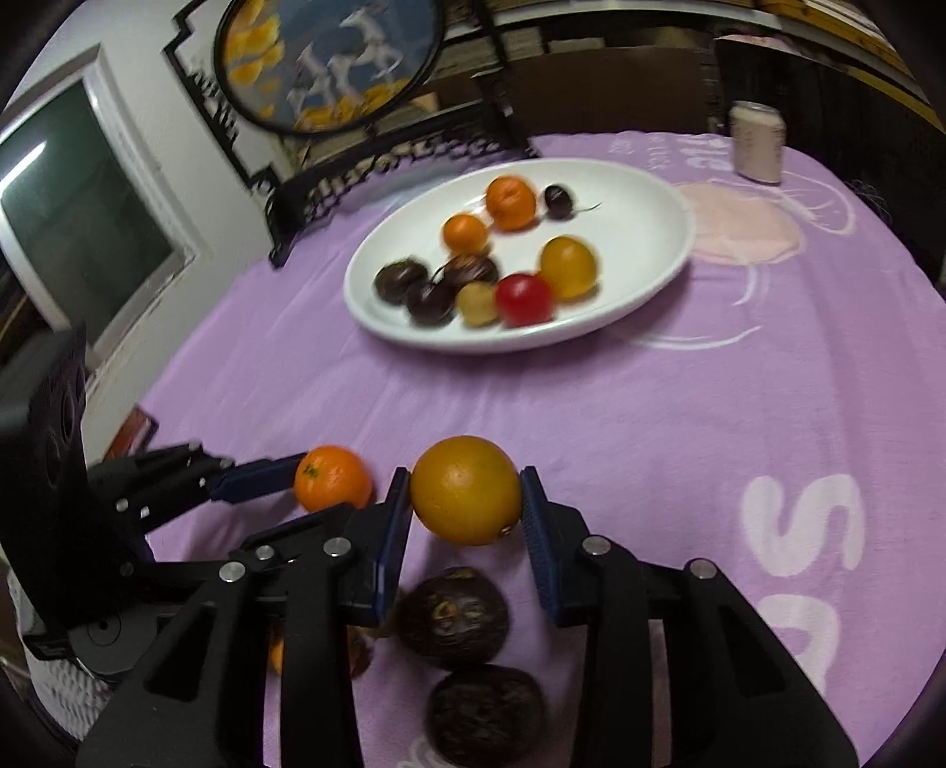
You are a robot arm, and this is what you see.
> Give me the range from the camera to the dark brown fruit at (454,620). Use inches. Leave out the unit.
4.1
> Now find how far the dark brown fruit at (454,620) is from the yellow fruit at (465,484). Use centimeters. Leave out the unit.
5.1
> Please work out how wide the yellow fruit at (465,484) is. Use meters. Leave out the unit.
0.034
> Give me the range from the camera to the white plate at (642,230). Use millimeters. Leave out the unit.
229
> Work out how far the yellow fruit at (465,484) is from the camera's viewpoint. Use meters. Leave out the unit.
0.104
